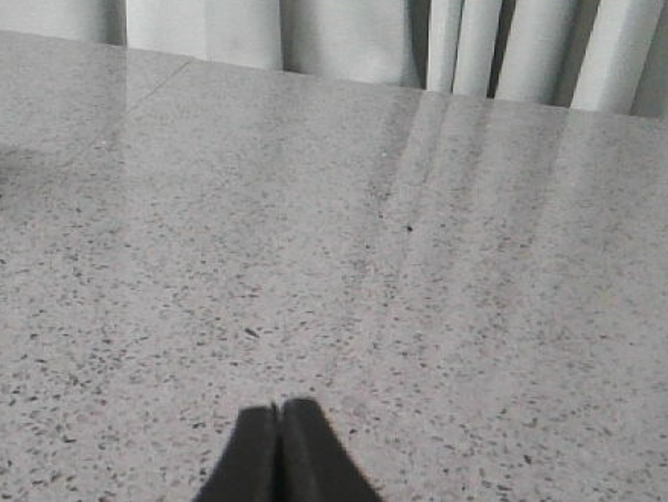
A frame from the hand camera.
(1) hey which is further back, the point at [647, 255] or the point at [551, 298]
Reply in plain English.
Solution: That's the point at [647, 255].
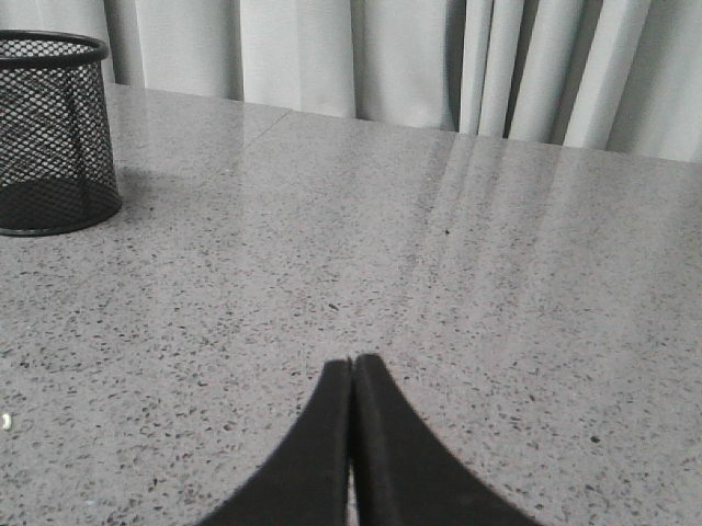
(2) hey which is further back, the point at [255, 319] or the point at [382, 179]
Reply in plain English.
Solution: That's the point at [382, 179].
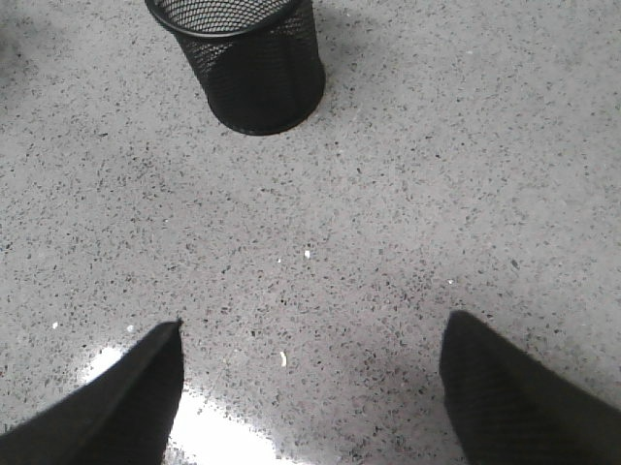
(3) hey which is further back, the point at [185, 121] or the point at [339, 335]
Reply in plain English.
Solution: That's the point at [185, 121].
